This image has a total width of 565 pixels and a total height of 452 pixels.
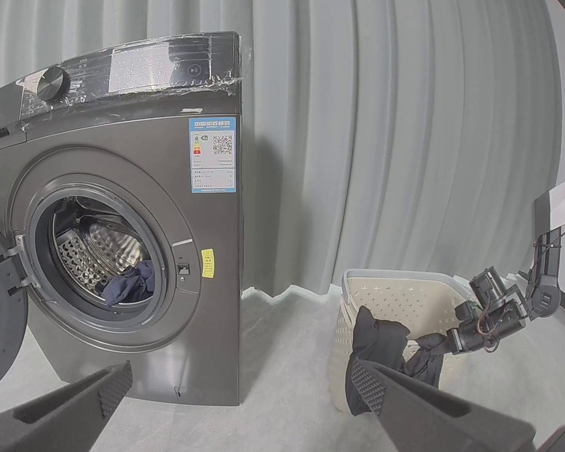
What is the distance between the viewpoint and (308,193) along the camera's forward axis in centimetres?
102.0

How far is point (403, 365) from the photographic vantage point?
0.432 meters

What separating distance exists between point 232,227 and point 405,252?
41.12 inches

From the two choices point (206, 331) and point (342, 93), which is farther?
point (342, 93)

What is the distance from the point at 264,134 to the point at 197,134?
603mm

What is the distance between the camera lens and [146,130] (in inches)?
11.77

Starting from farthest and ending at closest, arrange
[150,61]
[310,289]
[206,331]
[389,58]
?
[310,289], [389,58], [206,331], [150,61]

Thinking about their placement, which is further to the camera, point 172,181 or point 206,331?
point 206,331

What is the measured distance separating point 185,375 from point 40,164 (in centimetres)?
55.7

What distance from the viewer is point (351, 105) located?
84.0 centimetres

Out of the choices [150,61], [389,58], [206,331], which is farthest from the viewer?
[389,58]

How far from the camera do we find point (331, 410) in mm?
579

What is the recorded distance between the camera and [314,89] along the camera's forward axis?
0.884 m

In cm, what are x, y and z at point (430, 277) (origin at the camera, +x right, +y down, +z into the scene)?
(47.1, 15.1, 69.2)

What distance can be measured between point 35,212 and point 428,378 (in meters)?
0.896

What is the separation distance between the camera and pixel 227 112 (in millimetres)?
313

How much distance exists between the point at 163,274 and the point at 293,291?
0.860 meters

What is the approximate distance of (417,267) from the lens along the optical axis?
1.196 metres

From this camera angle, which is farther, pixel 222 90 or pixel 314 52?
pixel 314 52

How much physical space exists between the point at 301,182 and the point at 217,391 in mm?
811

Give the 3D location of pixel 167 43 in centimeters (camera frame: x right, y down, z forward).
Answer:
(-14.9, -26.6, 26.7)

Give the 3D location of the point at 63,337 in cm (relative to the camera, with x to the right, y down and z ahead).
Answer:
(-53.5, 27.5, 39.3)

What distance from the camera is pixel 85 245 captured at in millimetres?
583
